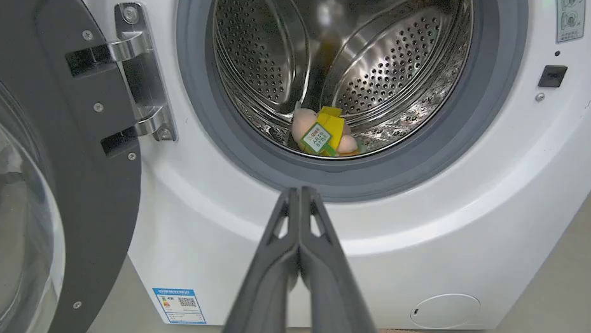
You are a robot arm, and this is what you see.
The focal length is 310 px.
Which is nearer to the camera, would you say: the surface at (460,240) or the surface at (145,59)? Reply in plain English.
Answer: Between the surface at (460,240) and the surface at (145,59), the one more in the foreground is the surface at (145,59).
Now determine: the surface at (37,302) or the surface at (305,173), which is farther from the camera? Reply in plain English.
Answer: Of the two, the surface at (37,302) and the surface at (305,173), the farther is the surface at (305,173).
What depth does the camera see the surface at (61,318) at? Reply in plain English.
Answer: In camera coordinates, the surface at (61,318) has a depth of 28.4 cm.
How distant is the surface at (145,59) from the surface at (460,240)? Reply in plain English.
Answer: From the surface at (460,240) to the surface at (145,59) it is 43.3 cm.
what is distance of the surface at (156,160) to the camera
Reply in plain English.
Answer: The camera sees the surface at (156,160) at a depth of 37.3 cm.
